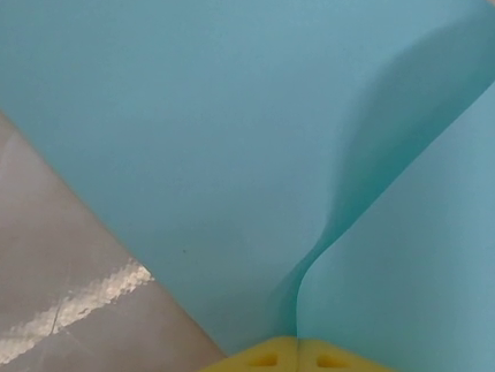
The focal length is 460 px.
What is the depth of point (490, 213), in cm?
10.2
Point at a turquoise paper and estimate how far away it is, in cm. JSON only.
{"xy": [274, 99], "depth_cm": 10.0}
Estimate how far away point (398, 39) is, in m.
0.104
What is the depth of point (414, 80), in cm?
10.3
